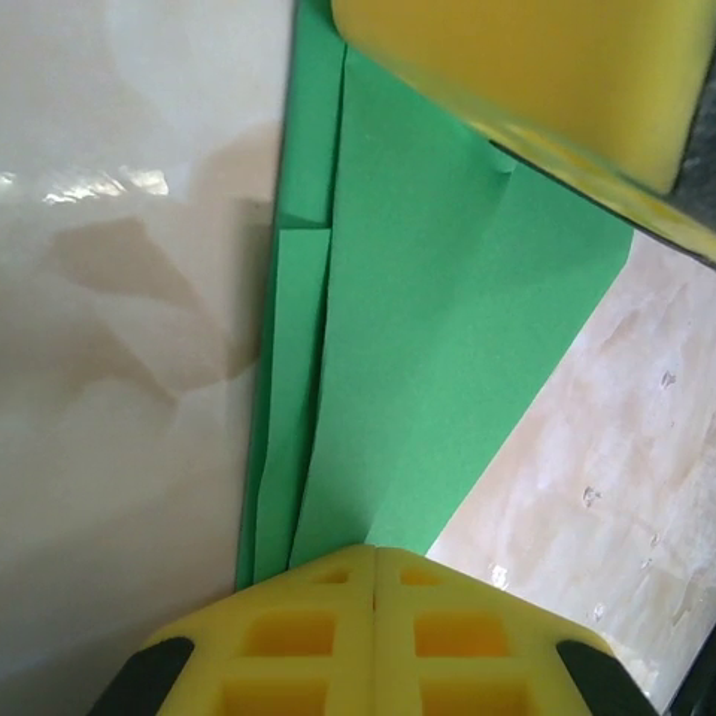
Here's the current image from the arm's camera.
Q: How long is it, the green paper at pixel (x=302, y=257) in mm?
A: Approximately 46 millimeters
